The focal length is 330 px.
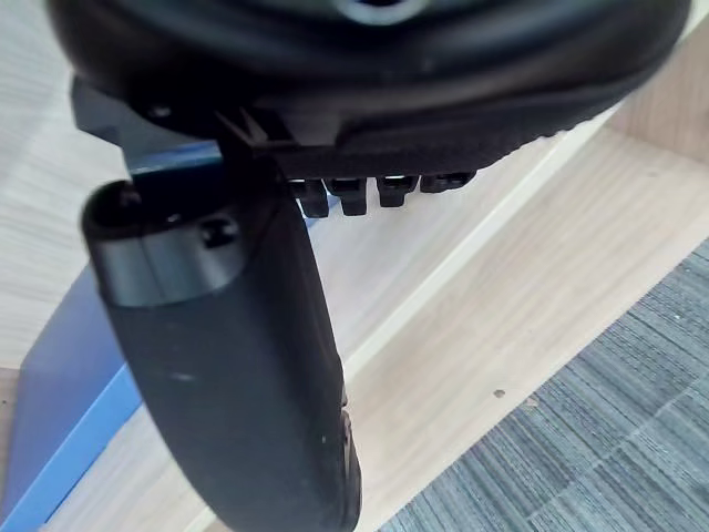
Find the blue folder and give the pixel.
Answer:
[67, 367]

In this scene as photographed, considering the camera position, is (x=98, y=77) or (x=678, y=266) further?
(x=678, y=266)

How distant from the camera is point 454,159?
0.216ft

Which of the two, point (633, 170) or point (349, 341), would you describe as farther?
point (633, 170)

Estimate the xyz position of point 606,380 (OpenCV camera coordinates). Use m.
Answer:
(0.352, 0.159, 0.480)

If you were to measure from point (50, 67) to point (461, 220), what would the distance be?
15.84 inches

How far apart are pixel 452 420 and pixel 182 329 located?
547 mm

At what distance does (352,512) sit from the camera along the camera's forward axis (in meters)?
0.075

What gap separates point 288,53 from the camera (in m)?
0.039

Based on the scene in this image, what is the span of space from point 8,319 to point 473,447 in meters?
0.687

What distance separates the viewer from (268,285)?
0.047 m

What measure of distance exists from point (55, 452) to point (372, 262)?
0.312 m

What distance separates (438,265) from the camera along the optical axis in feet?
0.553

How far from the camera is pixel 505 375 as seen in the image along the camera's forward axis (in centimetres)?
49.4

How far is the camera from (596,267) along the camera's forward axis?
47.3 centimetres

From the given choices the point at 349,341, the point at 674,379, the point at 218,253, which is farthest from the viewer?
the point at 674,379

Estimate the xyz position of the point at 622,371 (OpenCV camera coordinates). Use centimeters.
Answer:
(37.0, 14.4, 47.4)

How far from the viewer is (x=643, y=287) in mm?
444
